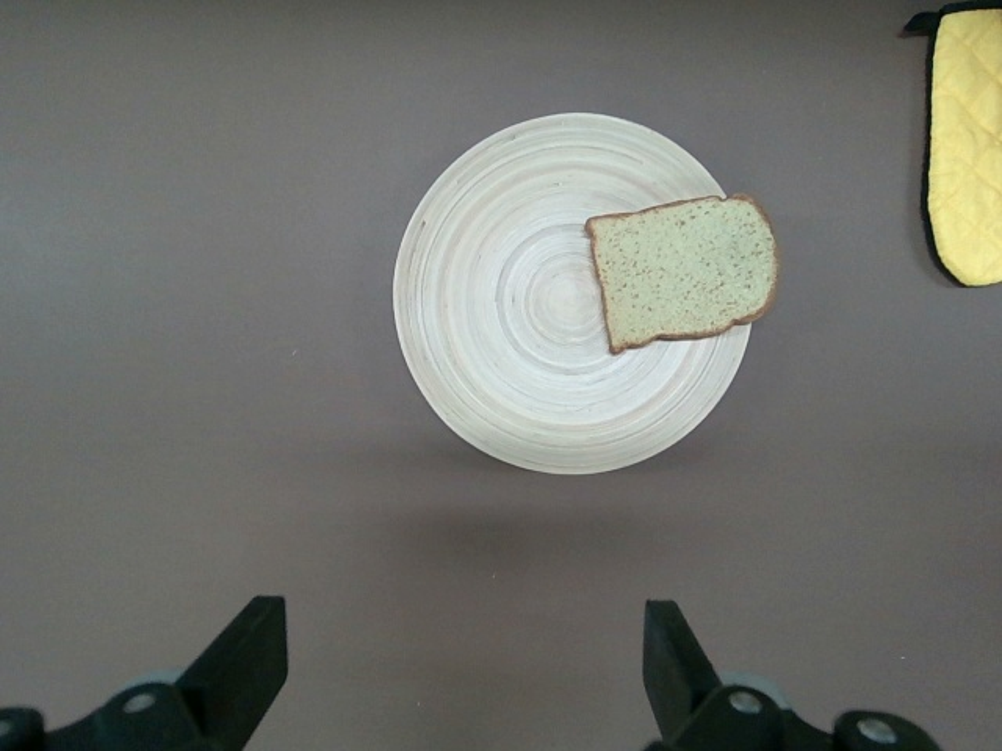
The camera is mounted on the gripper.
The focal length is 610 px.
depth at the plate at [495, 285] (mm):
533
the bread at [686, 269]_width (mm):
143
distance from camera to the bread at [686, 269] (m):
0.50
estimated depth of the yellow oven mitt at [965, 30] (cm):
49
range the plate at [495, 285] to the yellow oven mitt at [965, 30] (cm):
43
